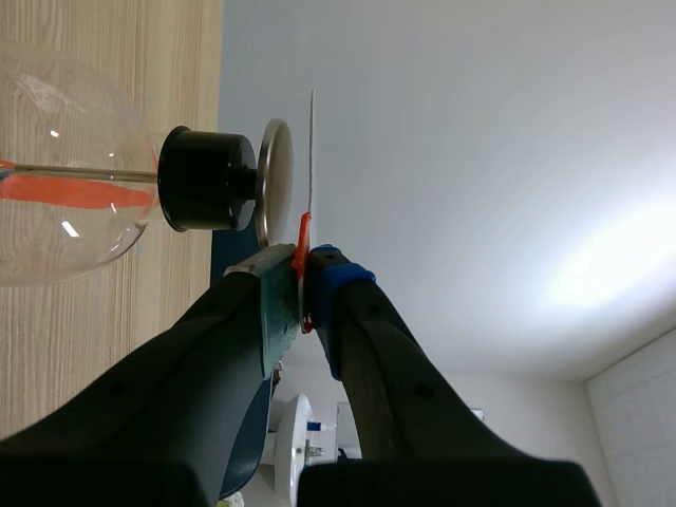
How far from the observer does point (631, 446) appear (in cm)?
224.1

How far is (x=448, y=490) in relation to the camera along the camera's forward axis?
4.1 cm

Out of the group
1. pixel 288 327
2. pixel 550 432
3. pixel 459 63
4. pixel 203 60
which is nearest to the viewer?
pixel 288 327

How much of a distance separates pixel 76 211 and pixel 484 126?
107.6 centimetres

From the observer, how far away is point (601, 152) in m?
1.115

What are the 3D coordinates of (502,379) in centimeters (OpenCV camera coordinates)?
(105.1, 85.6, 273.5)

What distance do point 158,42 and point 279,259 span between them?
350 millimetres

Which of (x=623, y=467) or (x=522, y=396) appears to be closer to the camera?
(x=623, y=467)

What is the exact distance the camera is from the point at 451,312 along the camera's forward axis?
6.641 feet

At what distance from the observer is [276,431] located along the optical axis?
228.8 cm

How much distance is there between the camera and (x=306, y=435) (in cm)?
243.4

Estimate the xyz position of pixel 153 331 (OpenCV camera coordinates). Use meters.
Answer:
(-0.182, 0.076, 0.393)

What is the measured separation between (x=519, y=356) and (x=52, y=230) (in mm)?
2652

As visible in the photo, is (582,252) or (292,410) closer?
(582,252)

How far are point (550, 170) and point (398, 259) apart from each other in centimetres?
63.2

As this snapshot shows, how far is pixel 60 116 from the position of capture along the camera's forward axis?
0.143 metres

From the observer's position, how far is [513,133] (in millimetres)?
1080

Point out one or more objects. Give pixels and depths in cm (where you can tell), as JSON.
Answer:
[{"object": "black stopper", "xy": [206, 180], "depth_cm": 14.3}, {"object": "metal plate", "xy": [273, 180], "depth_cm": 14.8}, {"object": "thin white disc", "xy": [312, 135]}]
